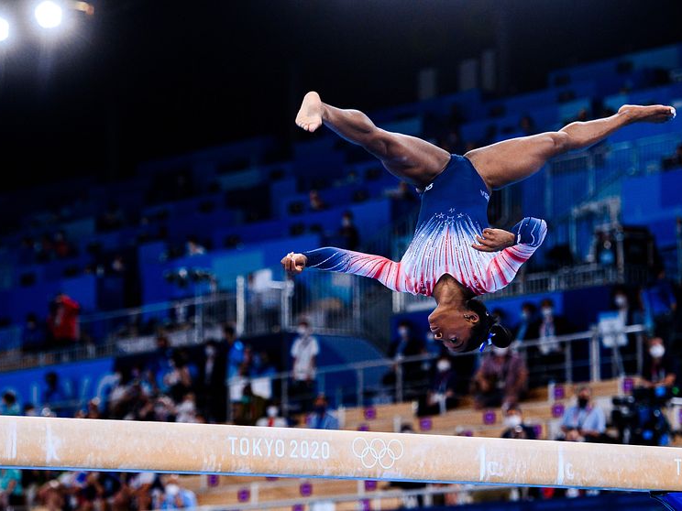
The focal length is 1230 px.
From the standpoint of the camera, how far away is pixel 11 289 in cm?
2332

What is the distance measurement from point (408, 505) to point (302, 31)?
48.2 feet

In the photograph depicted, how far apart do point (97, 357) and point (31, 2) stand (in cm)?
634

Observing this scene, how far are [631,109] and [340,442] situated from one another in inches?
101

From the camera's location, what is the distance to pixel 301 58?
88.8 feet

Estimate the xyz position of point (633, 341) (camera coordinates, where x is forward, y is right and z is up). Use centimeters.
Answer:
(1446, 342, -100)

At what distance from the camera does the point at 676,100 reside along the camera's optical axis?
62.4ft

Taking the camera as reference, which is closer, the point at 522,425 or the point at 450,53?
the point at 522,425

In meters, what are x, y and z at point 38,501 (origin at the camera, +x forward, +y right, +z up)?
(15.52, -3.82, -3.10)

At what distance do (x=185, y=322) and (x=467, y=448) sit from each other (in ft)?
43.9

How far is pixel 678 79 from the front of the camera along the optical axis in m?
20.2

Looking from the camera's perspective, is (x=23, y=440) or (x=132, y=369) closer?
(x=23, y=440)

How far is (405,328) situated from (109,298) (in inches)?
293

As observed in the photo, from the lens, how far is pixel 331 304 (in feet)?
60.9

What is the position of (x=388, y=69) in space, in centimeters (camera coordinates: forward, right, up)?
(2777, 106, 419)

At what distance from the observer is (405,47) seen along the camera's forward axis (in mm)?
27178

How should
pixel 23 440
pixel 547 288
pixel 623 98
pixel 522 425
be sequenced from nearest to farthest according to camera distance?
pixel 23 440
pixel 522 425
pixel 547 288
pixel 623 98

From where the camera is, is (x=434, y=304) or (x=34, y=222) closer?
(x=434, y=304)

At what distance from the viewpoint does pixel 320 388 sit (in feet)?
57.4

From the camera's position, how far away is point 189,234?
75.1 ft

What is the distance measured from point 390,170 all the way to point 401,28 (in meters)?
20.0

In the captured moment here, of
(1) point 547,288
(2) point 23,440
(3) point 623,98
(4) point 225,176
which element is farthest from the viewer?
(4) point 225,176

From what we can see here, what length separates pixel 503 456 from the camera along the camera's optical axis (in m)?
6.19
